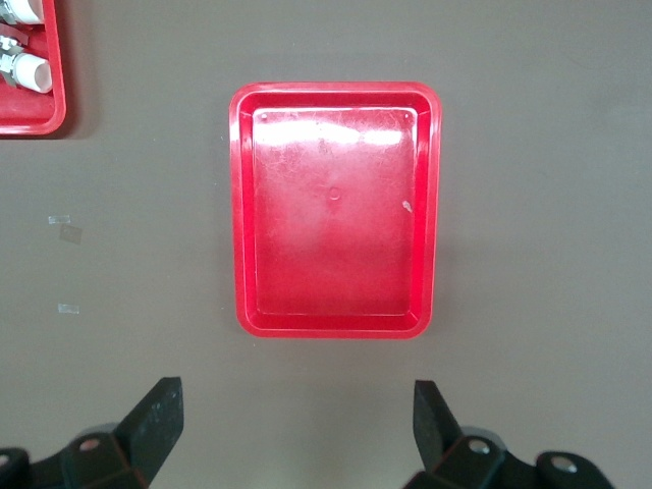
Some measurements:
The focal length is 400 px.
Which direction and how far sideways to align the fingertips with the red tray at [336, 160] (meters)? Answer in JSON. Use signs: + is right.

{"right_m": 0.025}

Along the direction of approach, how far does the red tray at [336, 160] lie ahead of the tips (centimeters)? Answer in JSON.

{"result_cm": 38.0}

